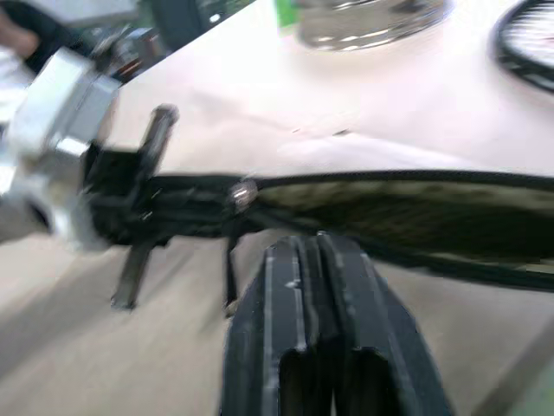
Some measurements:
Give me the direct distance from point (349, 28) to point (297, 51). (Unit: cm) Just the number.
8.7
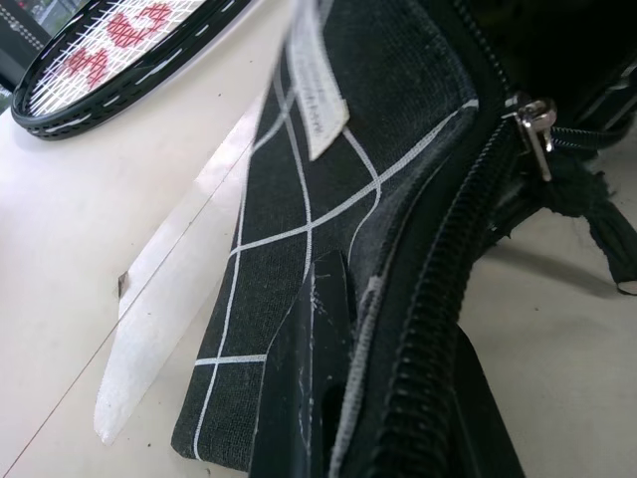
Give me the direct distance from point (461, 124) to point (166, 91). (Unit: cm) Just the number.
24.3
